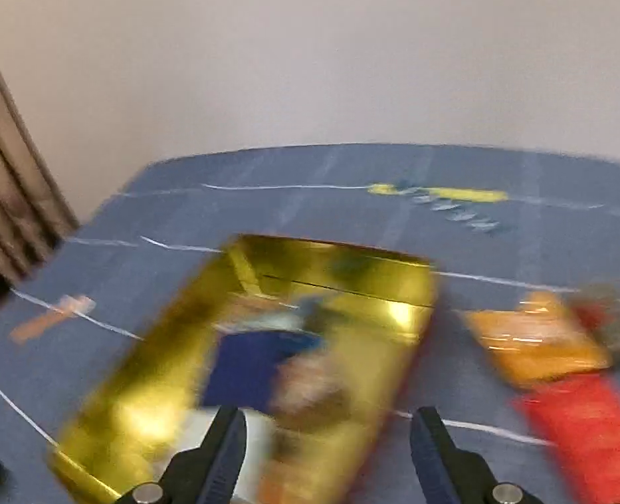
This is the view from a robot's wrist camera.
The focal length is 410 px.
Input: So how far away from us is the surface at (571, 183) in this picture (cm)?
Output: 36.8 cm.
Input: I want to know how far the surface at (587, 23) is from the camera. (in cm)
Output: 31.2 cm.
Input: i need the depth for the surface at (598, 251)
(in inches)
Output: 11.2 in.
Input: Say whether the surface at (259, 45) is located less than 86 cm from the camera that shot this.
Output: Yes.
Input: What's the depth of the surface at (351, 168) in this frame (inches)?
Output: 19.5 in.
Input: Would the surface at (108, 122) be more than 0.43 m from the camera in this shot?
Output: Yes.
